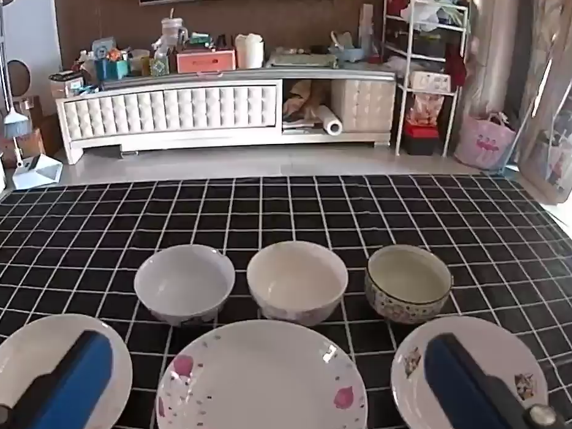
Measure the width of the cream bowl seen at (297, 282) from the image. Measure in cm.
11.0 cm
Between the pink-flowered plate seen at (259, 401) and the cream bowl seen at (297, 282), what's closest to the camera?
the pink-flowered plate
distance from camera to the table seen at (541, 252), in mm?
514 mm
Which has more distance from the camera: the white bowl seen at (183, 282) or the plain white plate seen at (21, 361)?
the white bowl
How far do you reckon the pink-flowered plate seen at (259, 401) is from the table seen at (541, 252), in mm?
521 mm
